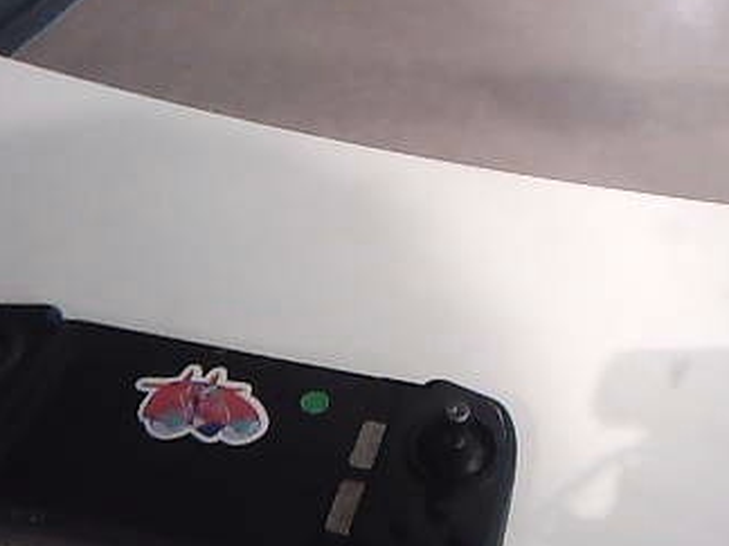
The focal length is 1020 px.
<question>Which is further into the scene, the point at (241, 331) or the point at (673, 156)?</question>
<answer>the point at (673, 156)</answer>
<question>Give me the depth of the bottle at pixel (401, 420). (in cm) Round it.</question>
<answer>This photo doesn't show any bottle.</answer>
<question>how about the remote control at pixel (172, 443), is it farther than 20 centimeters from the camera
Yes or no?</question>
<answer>yes</answer>
